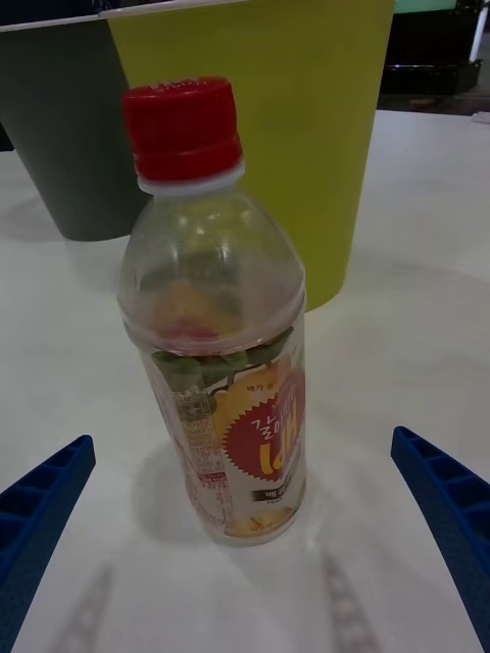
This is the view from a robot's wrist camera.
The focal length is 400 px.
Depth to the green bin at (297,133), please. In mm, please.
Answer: 252 mm.
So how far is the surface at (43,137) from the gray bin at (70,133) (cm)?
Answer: 3.1 cm.
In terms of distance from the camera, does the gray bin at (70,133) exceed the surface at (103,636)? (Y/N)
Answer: Y.
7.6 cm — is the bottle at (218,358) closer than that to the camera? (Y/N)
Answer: N.
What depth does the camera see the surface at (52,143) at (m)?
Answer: 0.433 m.
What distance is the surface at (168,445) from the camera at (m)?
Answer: 0.266 m.
